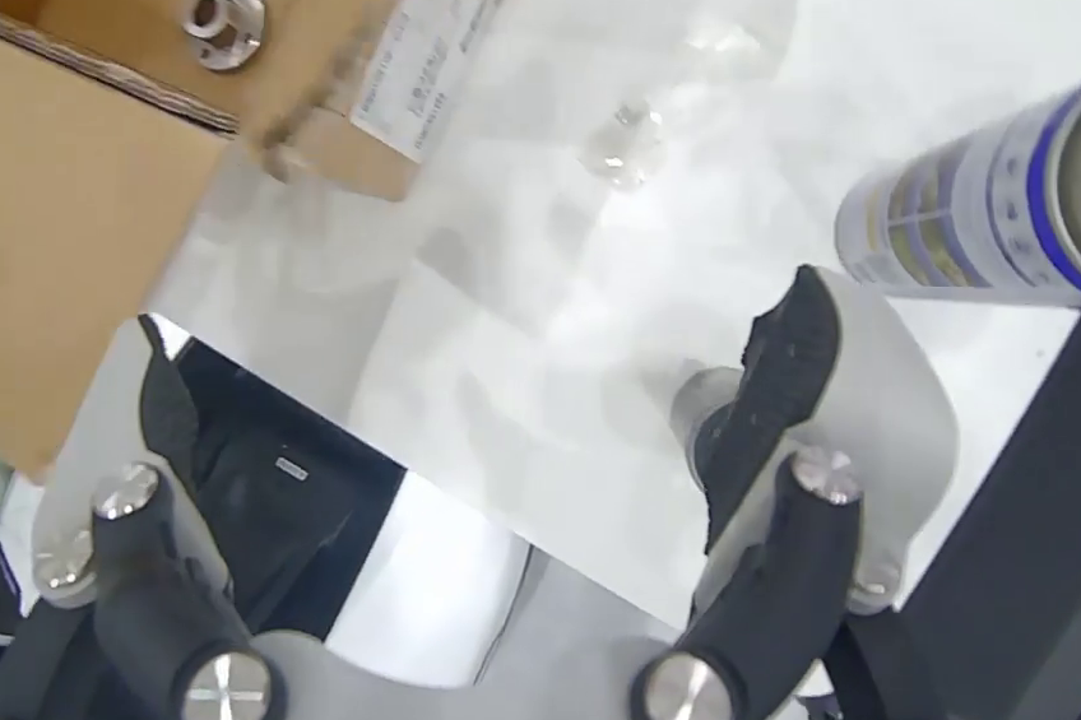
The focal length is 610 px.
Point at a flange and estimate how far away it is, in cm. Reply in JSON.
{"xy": [224, 15], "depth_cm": 34.5}
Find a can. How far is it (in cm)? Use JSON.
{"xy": [1040, 193], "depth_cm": 15.0}
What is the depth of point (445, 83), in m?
0.32
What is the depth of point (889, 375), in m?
0.08
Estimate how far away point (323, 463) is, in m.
0.75
